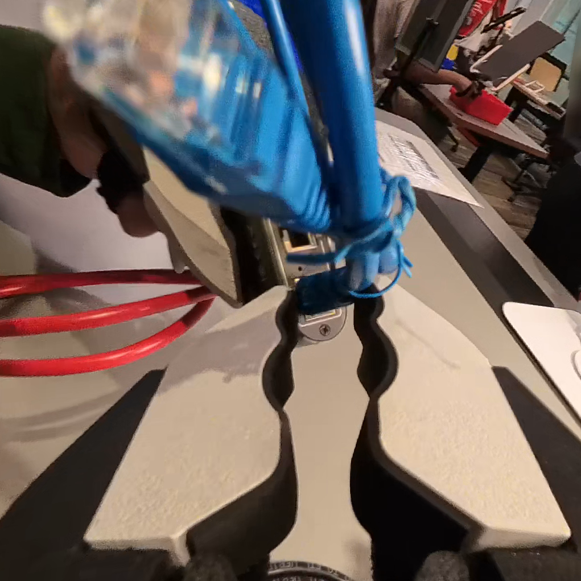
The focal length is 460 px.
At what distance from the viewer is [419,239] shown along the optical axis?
523 millimetres

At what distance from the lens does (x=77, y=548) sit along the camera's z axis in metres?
0.06

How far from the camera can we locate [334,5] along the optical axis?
0.06 m

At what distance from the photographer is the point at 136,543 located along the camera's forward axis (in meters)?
0.06

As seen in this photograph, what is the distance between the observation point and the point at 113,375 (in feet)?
0.83

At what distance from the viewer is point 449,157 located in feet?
12.17

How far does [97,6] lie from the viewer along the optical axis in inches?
2.09

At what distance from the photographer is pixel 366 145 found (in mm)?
77

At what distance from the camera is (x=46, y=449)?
0.21m
